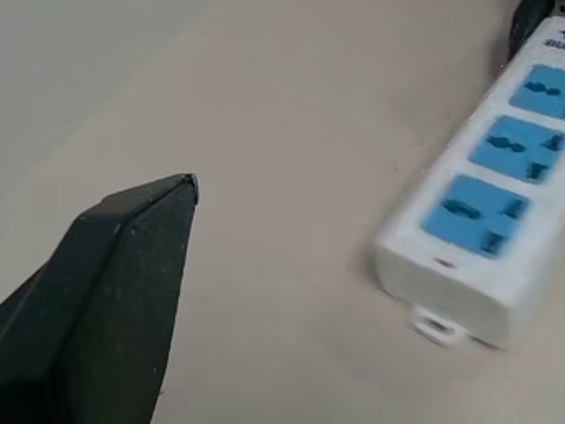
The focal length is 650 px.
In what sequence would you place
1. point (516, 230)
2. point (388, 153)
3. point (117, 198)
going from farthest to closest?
point (388, 153) → point (516, 230) → point (117, 198)

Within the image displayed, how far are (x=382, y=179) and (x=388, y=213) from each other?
0.021 m

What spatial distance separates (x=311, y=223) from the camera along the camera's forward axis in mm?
287

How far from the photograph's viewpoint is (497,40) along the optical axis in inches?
13.67

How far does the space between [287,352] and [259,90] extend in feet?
0.511

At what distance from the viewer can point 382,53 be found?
35.5 cm

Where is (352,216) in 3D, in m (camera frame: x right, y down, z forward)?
(0.031, 0.002, 0.285)

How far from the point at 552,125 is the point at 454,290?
0.290 ft

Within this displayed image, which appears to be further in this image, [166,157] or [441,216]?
[166,157]

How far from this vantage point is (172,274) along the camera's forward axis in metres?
0.095

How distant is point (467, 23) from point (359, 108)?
9.3 cm

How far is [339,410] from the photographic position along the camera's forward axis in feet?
0.769

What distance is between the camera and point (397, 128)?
1.037ft

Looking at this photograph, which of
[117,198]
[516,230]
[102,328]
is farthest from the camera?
[516,230]

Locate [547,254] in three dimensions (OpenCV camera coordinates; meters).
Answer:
(0.097, 0.016, 0.231)

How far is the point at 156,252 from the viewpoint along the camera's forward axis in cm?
8.7

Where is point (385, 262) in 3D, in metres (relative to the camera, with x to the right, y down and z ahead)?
(0.040, 0.019, 0.248)

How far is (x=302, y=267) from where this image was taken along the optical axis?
27.3cm

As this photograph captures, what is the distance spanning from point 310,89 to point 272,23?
0.068m

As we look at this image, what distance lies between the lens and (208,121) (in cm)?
34.2

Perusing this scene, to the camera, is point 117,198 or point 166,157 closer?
point 117,198

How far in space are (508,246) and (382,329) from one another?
57 millimetres

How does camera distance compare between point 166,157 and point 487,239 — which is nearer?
point 487,239
